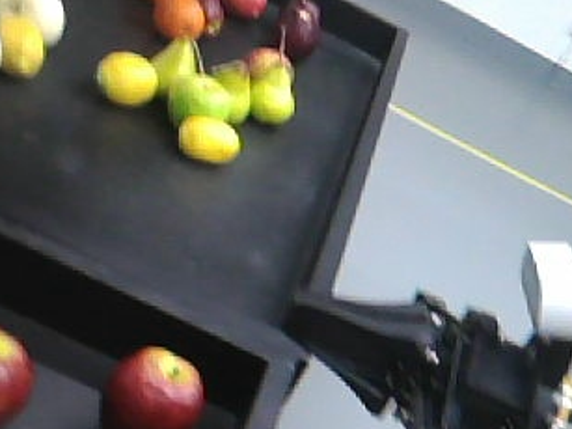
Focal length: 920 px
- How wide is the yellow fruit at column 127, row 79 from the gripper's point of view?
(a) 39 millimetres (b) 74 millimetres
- (b)
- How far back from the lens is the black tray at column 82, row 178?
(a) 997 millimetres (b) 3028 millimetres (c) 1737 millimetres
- (a)
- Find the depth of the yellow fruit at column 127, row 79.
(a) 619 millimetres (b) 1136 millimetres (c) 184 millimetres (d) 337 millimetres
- (b)
